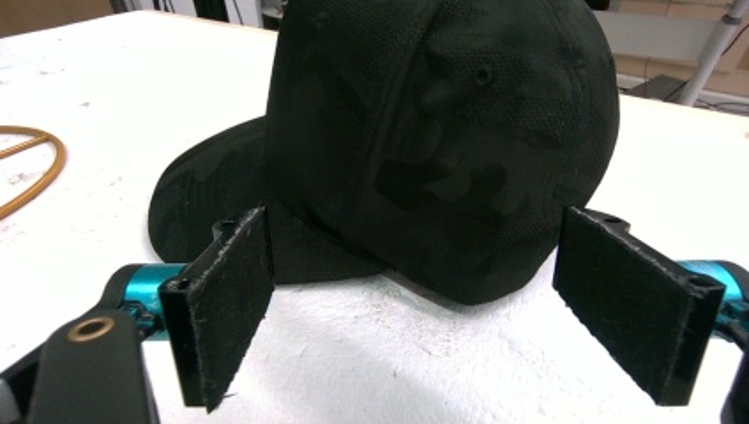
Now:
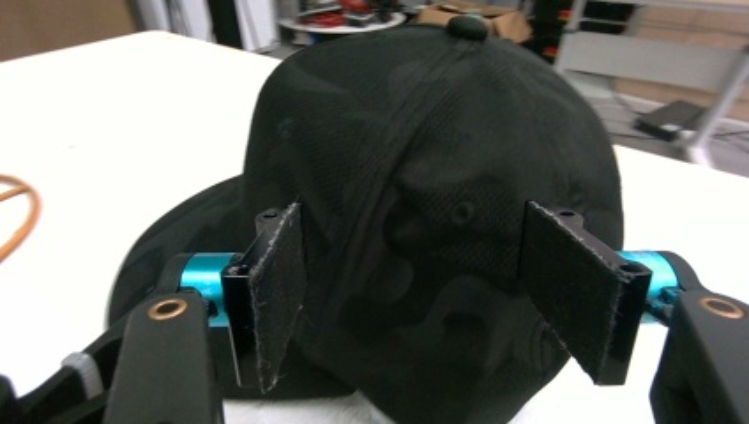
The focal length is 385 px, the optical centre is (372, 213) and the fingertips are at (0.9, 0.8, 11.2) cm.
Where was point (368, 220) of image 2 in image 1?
[403, 83]
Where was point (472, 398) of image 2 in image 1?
[495, 247]
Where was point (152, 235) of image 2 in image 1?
[180, 164]
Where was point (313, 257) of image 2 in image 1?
[353, 126]
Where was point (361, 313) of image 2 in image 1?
[396, 174]
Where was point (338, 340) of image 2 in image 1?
[375, 203]
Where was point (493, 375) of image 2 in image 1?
[514, 221]
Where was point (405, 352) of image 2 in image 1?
[434, 209]
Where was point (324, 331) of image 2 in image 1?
[361, 197]
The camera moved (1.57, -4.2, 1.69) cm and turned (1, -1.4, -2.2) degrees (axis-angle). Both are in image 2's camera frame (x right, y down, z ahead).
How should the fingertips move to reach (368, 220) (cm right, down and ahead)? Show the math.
Match in image 1: (403, 83)
Lens distortion: small
Without the rotation = (403, 83) rotated by (-1, 1.4, 2.2) degrees = (417, 92)
Parallax in y = 92 - 220 = -128 px
Pixels from centre = 92 - 213 = -121 px
Depth = (focal length * move down - pixels from centre * move ahead) / parallax = (385 * (-4.2) - (-121) * 1.69) / (-128) = (-1617 - (-204.49)) / (-128) = -1412.51 / (-128) = 11.0 cm
Right of the camera = (x - centre x) * depth / focal length = (368 - 372) * 11.0 / 385 = -0.1 cm
Down from the camera = (y - centre y) * depth / focal length = (220 - 213) * 11.0 / 385 = 0.2 cm
Offset = (right, down, depth) - fingertips = (-0.1, 0.2, 11.0) - (0.9, 0.8, 11.2) = (-1.0, -0.6, -0.2) cm
If I closed now, would that point be between the fingertips? yes
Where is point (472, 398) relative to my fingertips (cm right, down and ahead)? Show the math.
Match in image 1: (495, 247)
Lens distortion: small
Without the rotation = (495, 247) rotated by (-1, 1.4, 2.2) degrees = (504, 259)
Parallax in y = 259 - 398 = -139 px
Pixels from centre = 259 - 213 = 46 px
Depth = (focal length * move down - pixels from centre * move ahead) / parallax = (385 * (-4.2) - 46 * 1.69) / (-139) = (-1617 - 77.74) / (-139) = -1694.74 / (-139) = 12.2 cm
Right of the camera = (x - centre x) * depth / focal length = (472 - 372) * 12.2 / 385 = 3.2 cm
Down from the camera = (y - centre y) * depth / focal length = (398 - 213) * 12.2 / 385 = 5.9 cm
Offset = (right, down, depth) - fingertips = (3.2, 5.9, 12.2) - (0.9, 0.8, 11.2) = (2.3, 5.1, 1.0) cm
If I closed now, would that point be between the fingertips? no
